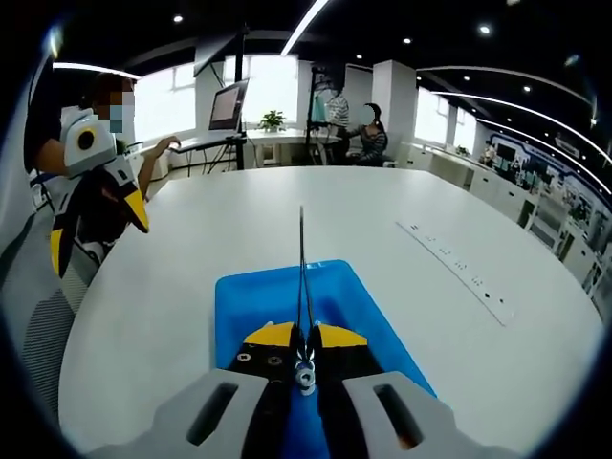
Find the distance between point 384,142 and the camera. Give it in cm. I'd say 185.2 cm.
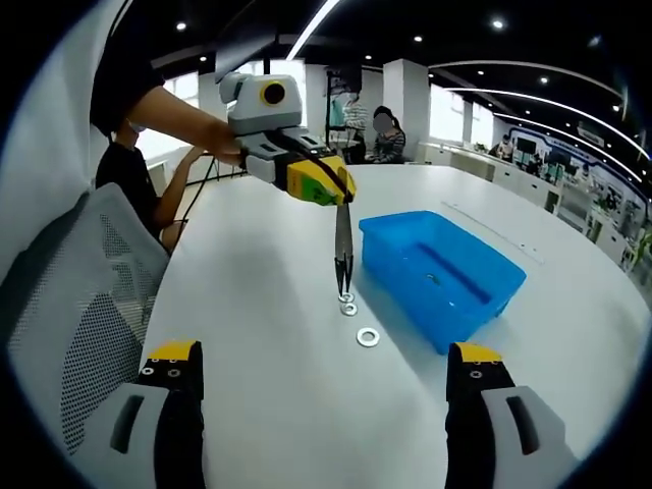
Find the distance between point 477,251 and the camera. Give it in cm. I'd say 20.7 cm.
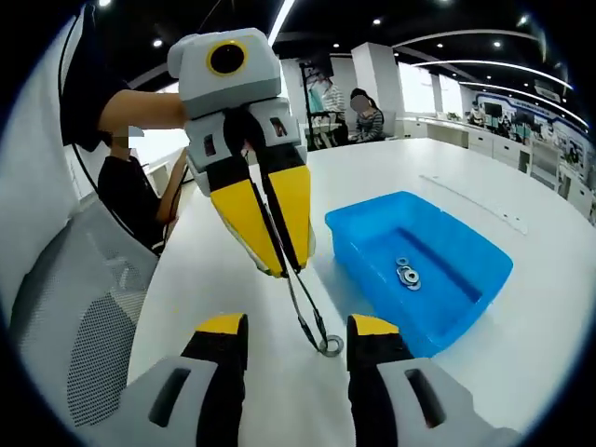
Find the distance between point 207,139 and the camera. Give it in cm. I'd say 10.9 cm.
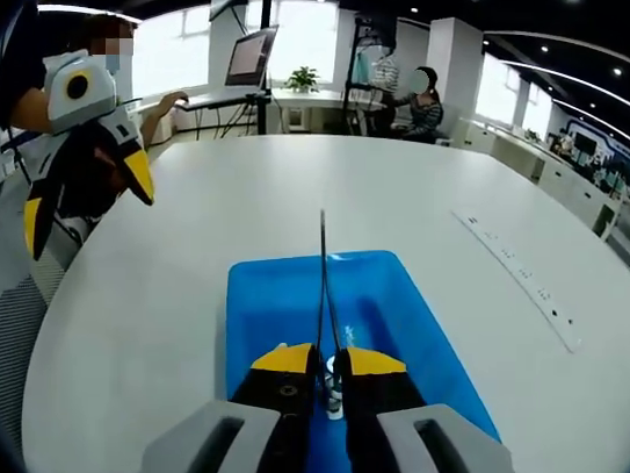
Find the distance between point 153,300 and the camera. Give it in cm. I'd say 18.7 cm.
